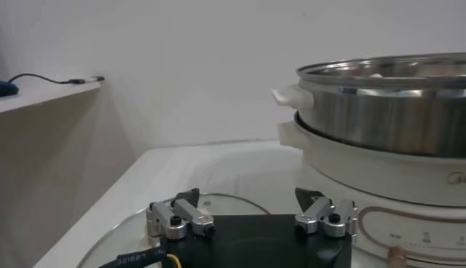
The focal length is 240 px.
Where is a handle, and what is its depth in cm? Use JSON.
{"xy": [292, 96], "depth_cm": 30.5}
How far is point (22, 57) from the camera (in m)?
0.652
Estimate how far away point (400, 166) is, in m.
0.236
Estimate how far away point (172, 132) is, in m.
0.712
